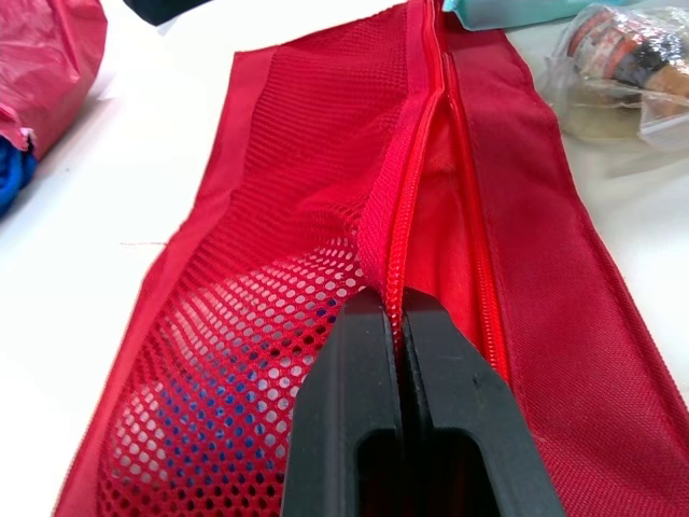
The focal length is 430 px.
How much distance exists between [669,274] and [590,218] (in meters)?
0.03

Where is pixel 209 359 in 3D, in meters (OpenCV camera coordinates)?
(-0.037, 0.028, 0.117)

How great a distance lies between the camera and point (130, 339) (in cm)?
15.0

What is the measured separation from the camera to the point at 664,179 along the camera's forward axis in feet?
0.45

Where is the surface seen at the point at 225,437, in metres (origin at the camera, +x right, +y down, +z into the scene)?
(-0.028, 0.042, 0.100)

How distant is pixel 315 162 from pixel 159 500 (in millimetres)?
134

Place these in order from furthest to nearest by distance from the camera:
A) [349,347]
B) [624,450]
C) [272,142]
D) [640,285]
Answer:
1. [272,142]
2. [640,285]
3. [624,450]
4. [349,347]

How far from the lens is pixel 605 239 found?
5.12 inches

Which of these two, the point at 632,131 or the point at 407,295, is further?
the point at 632,131

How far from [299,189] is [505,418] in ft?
0.44

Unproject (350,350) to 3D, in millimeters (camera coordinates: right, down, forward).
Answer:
(1, 14, 67)

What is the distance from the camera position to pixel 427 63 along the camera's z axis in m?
0.18

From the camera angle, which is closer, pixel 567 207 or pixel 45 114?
pixel 567 207

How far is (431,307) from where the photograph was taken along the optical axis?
0.08 m

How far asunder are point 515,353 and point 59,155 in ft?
1.33

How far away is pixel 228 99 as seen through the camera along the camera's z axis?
261mm

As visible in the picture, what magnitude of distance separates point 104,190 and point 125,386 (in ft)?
0.66

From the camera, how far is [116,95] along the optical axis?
420mm

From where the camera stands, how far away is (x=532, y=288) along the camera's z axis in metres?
0.12

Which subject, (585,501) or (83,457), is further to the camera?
(83,457)

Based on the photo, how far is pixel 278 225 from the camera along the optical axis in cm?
15.9

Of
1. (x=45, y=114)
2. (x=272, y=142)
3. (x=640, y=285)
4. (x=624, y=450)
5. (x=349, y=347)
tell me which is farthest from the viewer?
(x=45, y=114)

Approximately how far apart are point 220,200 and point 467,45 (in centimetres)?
14.9
